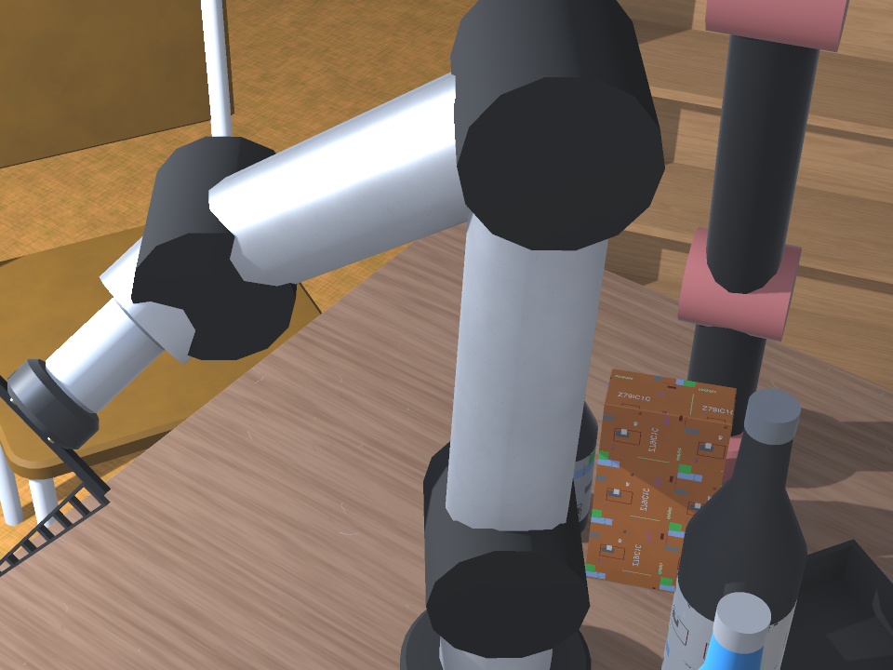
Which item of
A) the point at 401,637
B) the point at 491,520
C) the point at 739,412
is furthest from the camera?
the point at 739,412

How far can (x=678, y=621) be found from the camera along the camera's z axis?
0.978m

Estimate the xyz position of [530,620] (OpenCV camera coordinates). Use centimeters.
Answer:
(5.3, 17.9, 96.0)

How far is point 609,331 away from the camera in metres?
1.409

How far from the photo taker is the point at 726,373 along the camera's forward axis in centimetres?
120.5

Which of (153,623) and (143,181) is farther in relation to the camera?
(143,181)

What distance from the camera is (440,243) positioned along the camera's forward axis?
151.2cm

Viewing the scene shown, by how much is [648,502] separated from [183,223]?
1.319 feet

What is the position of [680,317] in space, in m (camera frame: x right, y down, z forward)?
(0.182, -0.013, 1.185)

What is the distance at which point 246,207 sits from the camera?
915mm

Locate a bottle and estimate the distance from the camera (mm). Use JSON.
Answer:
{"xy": [743, 540], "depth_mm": 913}

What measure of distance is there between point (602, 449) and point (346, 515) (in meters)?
0.240

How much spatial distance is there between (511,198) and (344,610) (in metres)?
0.484

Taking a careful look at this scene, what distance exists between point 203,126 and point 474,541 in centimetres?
242.7

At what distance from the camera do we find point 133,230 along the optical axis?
2137mm

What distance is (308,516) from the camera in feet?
3.993

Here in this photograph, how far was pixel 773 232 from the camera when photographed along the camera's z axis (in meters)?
1.092

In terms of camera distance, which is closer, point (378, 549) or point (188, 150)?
point (188, 150)
